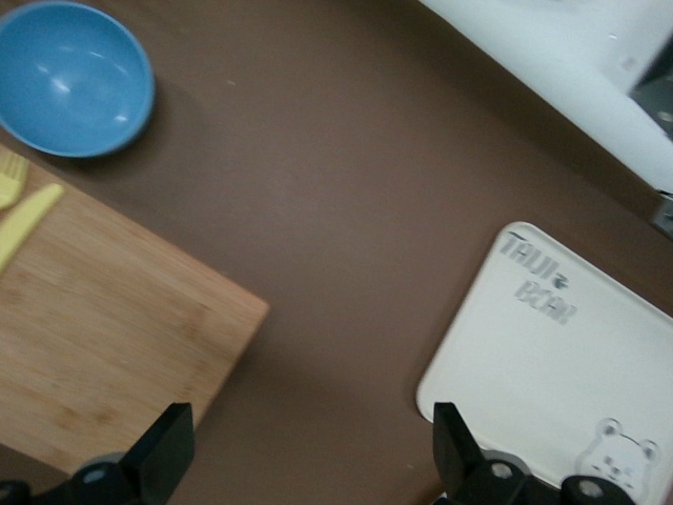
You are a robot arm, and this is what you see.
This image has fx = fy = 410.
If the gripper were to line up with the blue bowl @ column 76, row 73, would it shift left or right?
left
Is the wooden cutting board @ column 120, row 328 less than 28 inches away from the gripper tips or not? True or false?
true
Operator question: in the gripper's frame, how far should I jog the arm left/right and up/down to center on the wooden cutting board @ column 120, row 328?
20.6 centimetres to the left, 2.9 centimetres down
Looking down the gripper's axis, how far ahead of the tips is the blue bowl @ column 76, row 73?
around 24.4 centimetres
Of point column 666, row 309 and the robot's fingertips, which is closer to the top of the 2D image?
point column 666, row 309
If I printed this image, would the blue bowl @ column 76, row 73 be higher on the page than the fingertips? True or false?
true
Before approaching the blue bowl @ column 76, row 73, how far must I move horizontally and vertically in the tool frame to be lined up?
24.4 centimetres to the left, 21.9 centimetres up
